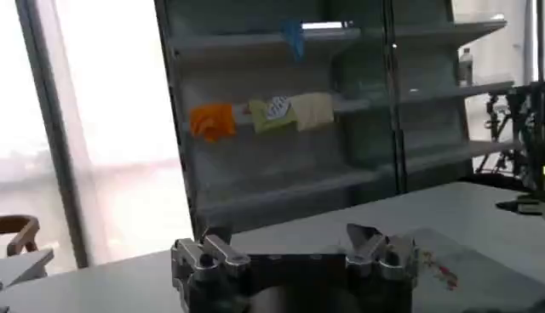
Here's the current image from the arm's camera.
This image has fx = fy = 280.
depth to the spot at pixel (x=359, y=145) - 1.57 m.
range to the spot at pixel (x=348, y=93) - 1.57 m.
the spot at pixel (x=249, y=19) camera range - 1.59 m.
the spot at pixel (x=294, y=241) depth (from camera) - 0.60 m.
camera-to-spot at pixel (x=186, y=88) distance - 1.51 m.
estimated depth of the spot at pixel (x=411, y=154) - 1.78 m.
